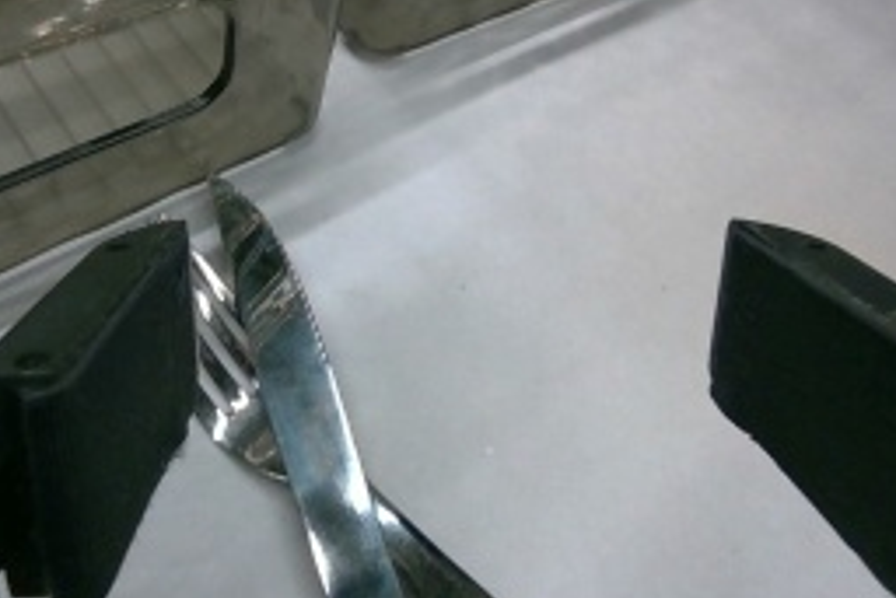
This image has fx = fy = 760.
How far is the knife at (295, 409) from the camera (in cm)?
15.4
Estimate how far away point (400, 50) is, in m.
0.225
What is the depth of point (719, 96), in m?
0.252
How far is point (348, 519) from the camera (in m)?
0.147
